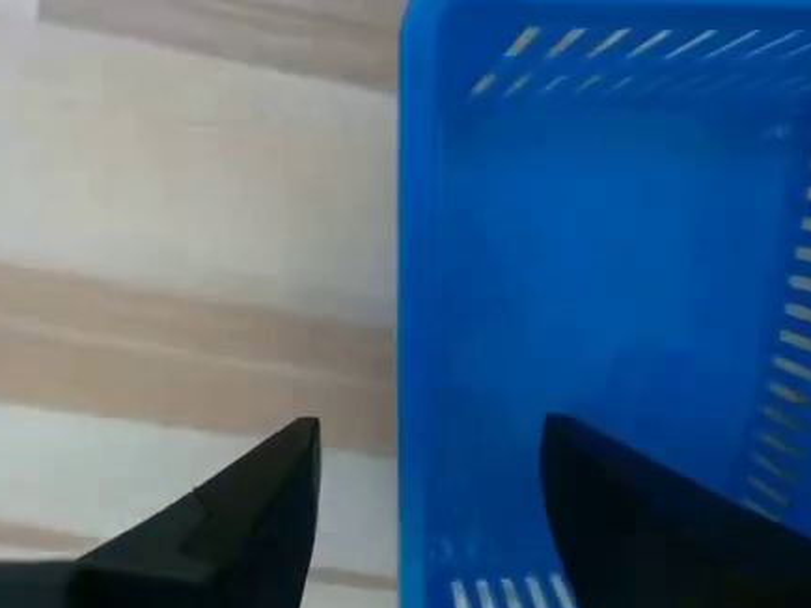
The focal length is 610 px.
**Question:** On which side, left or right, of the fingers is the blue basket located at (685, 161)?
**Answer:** Right.

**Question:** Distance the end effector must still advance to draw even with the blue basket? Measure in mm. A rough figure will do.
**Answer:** 55 mm.

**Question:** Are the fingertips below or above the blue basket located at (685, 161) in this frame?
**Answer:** Below.

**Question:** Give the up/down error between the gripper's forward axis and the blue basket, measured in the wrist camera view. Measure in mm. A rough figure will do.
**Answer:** 45 mm up.

